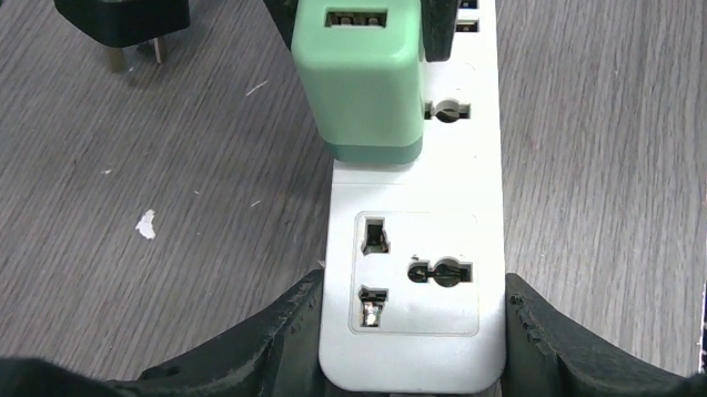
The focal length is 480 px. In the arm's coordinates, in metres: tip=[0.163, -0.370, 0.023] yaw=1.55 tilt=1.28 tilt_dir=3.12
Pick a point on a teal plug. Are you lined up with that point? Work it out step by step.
Teal plug: pixel (359, 19)
Going straight down, the gripper lands at: (411, 285)
Offset right in the picture ≈ -0.010 m
Offset up in the picture ≈ 0.035 m
Picture right, in the arm's axes = (cos(yaw), sin(yaw)) = (cos(1.55), sin(1.55)) = (0.021, 1.000)
Picture up, in the arm's axes = (-sin(yaw), cos(yaw)) = (-1.000, 0.021)
Move = offset right × picture right + offset up × picture up = -0.010 × (0.021, 1.000) + 0.035 × (-1.000, 0.021) = (-0.035, -0.009) m
New position = tip + move = (0.163, -0.370) + (-0.035, -0.009) = (0.128, -0.379) m
Length of the move = √((-0.035)² + (-0.009)²) = 0.036 m
Lined up (within 0.02 m)? 0.036 ≥ 0.02, so no
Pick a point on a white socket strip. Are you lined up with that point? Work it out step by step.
White socket strip: pixel (411, 336)
Going straight down, the gripper lands at: (411, 285)
Offset right in the picture ≈ 0.000 m
Offset up in the picture ≈ -0.020 m
Picture right, in the arm's axes = (cos(yaw), sin(yaw)) = (cos(1.55), sin(1.55)) = (0.021, 1.000)
Picture up, in the arm's axes = (-sin(yaw), cos(yaw)) = (-1.000, 0.021)
Move = offset right × picture right + offset up × picture up = 0.000 × (0.021, 1.000) + (-0.020) × (-1.000, 0.021) = (0.020, 0.000) m
New position = tip + move = (0.163, -0.370) + (0.020, 0.000) = (0.183, -0.370) m
Length of the move = √(0.020² + 0.000²) = 0.02000 m
Lined up (within 0.02 m)? 0.02000 ≥ 0.02, so no
